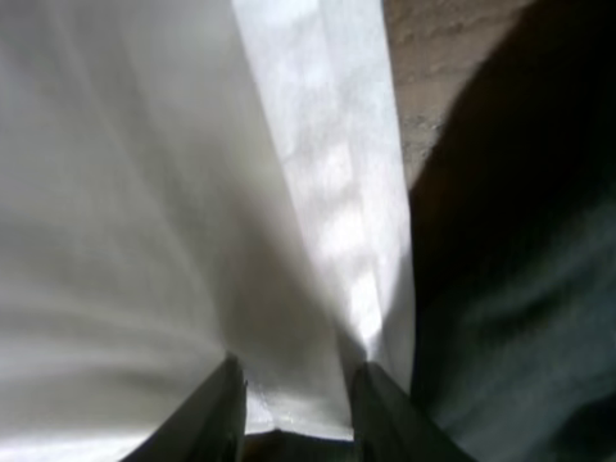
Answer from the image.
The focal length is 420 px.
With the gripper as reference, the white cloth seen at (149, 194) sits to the left.
